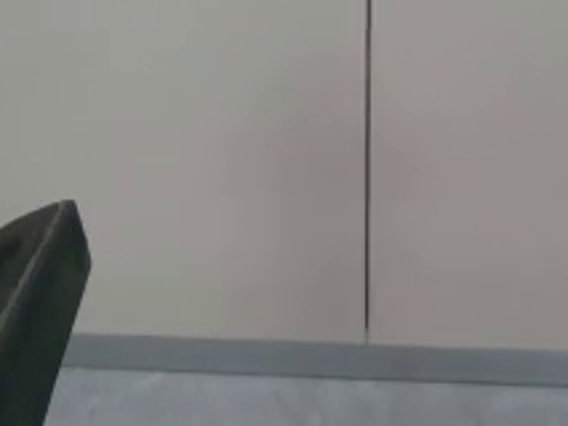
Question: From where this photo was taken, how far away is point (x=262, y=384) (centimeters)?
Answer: 100

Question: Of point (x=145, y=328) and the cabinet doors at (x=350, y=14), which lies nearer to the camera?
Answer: cabinet doors at (x=350, y=14)

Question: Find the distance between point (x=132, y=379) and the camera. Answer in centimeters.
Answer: 101

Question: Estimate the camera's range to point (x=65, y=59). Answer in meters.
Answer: 0.72

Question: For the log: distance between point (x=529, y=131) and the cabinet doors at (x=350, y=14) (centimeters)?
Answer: 18

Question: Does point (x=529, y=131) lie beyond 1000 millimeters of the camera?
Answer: no

